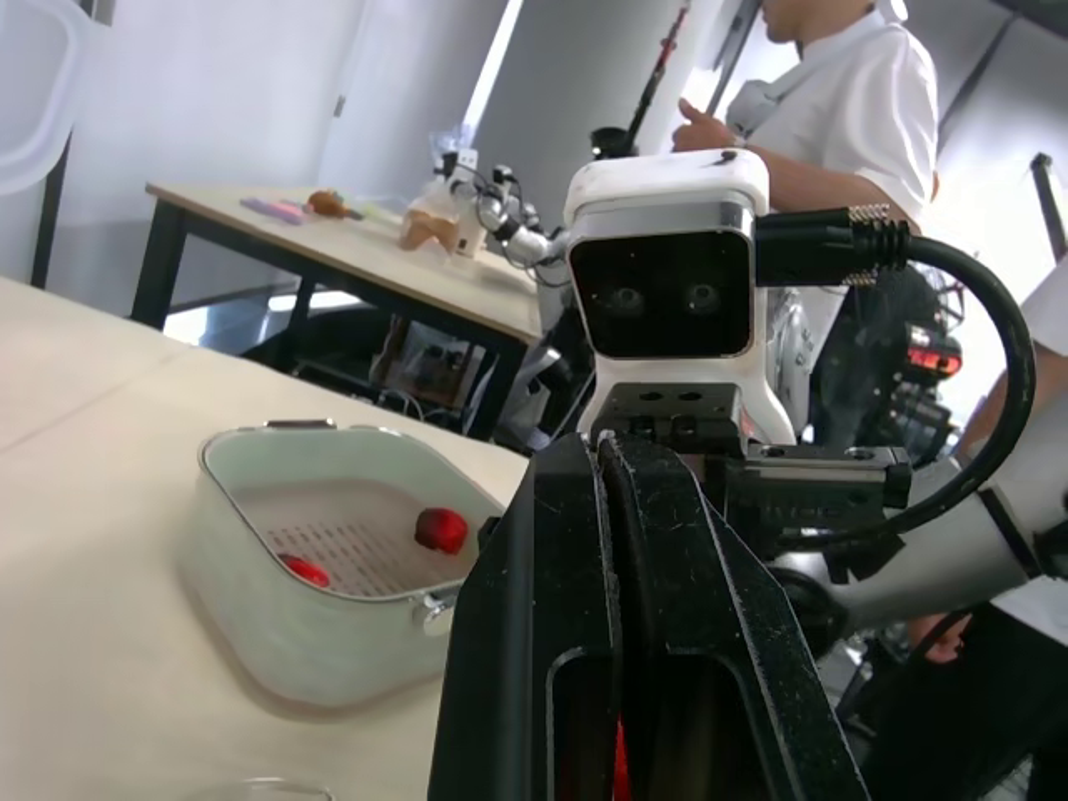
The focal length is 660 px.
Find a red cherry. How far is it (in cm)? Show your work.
Position in the image: (439, 526)
Edges: (418, 523), (466, 537)
Size in pixels = sqrt((466 - 418)^2 + (537 - 523)^2) = 50 px
Physical size: about 3.1 cm
Distance from the camera = focal length * physical size / size in pixels = 660 * 3.1 / 50 = 40.9 cm
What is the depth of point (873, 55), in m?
0.895
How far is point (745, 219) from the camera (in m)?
0.138
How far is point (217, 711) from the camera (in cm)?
28.2
